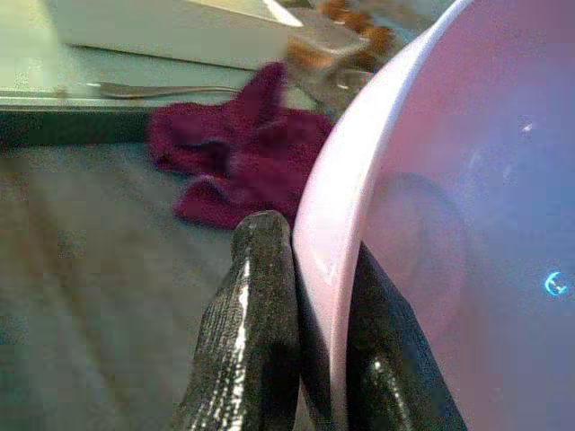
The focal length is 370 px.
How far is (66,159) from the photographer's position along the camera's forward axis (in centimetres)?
21.5

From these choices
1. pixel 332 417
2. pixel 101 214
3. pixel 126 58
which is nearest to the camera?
pixel 332 417

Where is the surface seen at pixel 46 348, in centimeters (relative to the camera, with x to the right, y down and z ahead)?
(-9.2, 5.4, 14.0)

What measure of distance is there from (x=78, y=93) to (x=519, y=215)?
0.818 feet

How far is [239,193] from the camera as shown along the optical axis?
20.8 cm

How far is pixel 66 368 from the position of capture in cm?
13.7

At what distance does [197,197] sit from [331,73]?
274 mm

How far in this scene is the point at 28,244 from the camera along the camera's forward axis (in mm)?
169

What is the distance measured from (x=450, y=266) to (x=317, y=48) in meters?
0.318

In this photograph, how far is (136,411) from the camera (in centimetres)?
13.4

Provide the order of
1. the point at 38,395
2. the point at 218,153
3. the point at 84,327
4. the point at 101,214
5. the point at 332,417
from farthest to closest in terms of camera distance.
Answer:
the point at 218,153
the point at 101,214
the point at 84,327
the point at 38,395
the point at 332,417

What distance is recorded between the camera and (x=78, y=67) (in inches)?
9.89

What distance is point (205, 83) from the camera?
29.2 cm

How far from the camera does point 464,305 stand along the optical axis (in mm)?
141

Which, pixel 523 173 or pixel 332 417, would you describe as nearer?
pixel 332 417

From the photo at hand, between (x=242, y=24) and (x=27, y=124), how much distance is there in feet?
0.589

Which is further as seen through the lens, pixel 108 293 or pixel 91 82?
pixel 91 82

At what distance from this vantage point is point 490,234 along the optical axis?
0.140 meters

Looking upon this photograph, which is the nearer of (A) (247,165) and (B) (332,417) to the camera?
(B) (332,417)

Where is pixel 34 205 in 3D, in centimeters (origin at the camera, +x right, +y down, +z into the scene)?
(-12.8, -0.2, 18.5)

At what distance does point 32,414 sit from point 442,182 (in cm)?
16.3

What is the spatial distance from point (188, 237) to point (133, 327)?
0.192ft

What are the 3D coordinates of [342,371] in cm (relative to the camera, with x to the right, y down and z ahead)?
(0.9, 2.6, 5.8)
